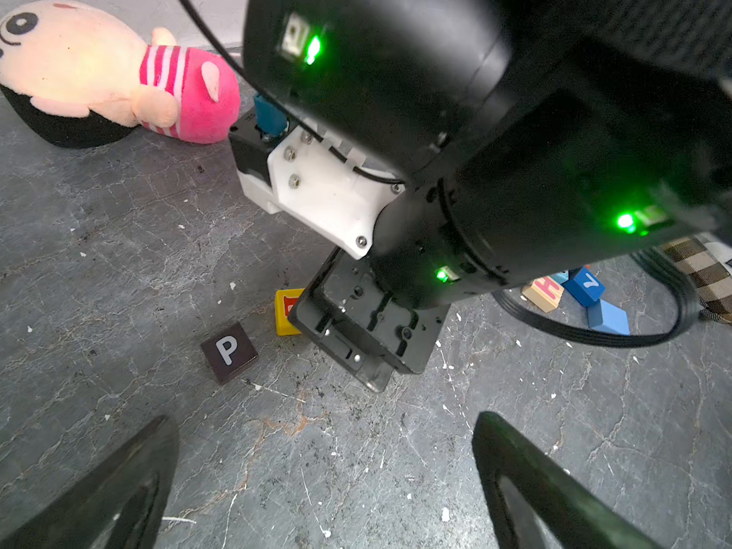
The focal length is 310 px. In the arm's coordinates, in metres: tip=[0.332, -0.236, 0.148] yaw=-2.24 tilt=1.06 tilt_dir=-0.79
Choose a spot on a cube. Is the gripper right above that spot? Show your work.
Cube: at (582, 284)
Spot straight below the gripper: (286, 456)
Error right in the picture ~ 0.303 m
Error up in the picture ~ 0.149 m
Picture right, in the arm's axes = (cos(yaw), sin(yaw)) = (cos(-2.24), sin(-2.24)) = (-0.620, -0.784)
Picture up, in the arm's axes = (-sin(yaw), cos(yaw)) = (0.784, -0.620)
Move = error right * picture right + error up * picture up = 0.303 * (-0.620, -0.784) + 0.149 * (0.784, -0.620) = (-0.071, -0.330) m
Target = tip + move = (0.332, -0.236) + (-0.071, -0.330) = (0.261, -0.566) m
Length of the move = sqrt((-0.071)**2 + (-0.330)**2) = 0.338 m
Lined up (within 0.02 m)? 0.338 >= 0.02, so no
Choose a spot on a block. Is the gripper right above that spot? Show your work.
Block: at (606, 317)
Spot straight below the gripper: (286, 456)
Error right in the picture ~ 0.316 m
Error up in the picture ~ 0.116 m
Picture right, in the arm's axes = (cos(yaw), sin(yaw)) = (cos(-2.24), sin(-2.24)) = (-0.620, -0.784)
Picture up, in the arm's axes = (-sin(yaw), cos(yaw)) = (0.784, -0.620)
Move = error right * picture right + error up * picture up = 0.316 * (-0.620, -0.784) + 0.116 * (0.784, -0.620) = (-0.105, -0.320) m
Target = tip + move = (0.332, -0.236) + (-0.105, -0.320) = (0.227, -0.556) m
Length of the move = sqrt((-0.105)**2 + (-0.320)**2) = 0.337 m
Lined up (within 0.02 m)? 0.337 >= 0.02, so no
